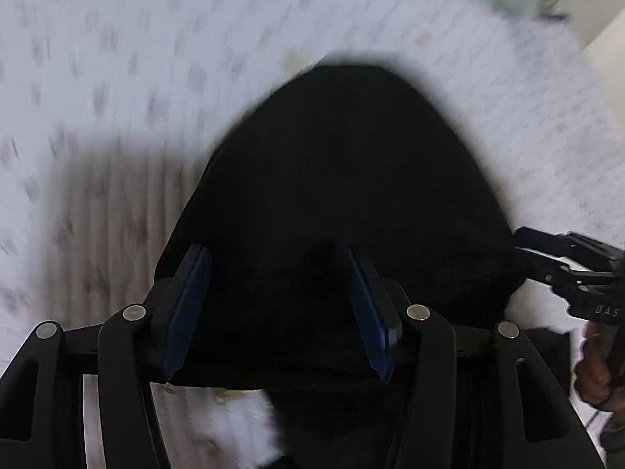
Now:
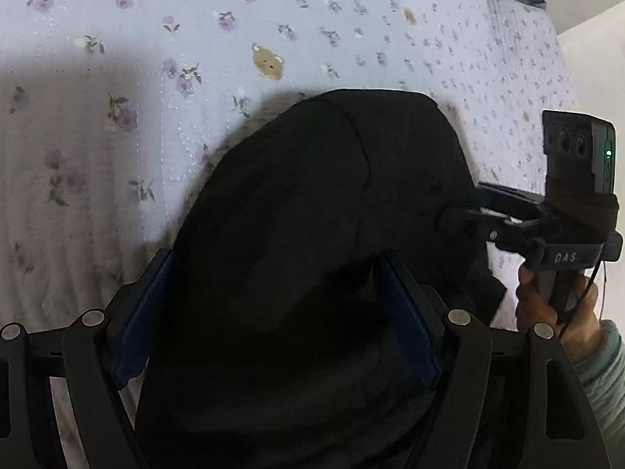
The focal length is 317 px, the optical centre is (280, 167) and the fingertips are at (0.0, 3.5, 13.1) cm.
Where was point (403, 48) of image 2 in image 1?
[418, 68]
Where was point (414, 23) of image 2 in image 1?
[426, 44]
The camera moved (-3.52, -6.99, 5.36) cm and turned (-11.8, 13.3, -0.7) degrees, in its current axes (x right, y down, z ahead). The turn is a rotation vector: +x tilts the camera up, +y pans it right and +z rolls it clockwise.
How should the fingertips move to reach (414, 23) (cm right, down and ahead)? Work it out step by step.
Match in image 1: (426, 44)
Lens distortion: significant, but it mostly cancels in the depth
With the camera's turn undone = (426, 44) rotated by (11.8, -13.3, 0.7) degrees = (356, -24)
Parallax in x = 356 - 414 = -58 px
Pixels from centre = 356 - 280 = 76 px
Depth = (focal length * move right - pixels from centre * move ahead) / parallax = (317 * (-3.52) - 76 * 5.36) / (-58) = (-1115.84 - 407.36) / (-58) = -1523.2 / (-58) = 26.3 cm
Right of the camera: about 13.0 cm
Down from the camera: about -13.9 cm
Offset = (right, down, depth) - fingertips = (13.0, -13.9, 26.3) - (0.0, 3.5, 13.1) = (13.0, -17.4, 13.2) cm
Between the fingers? no
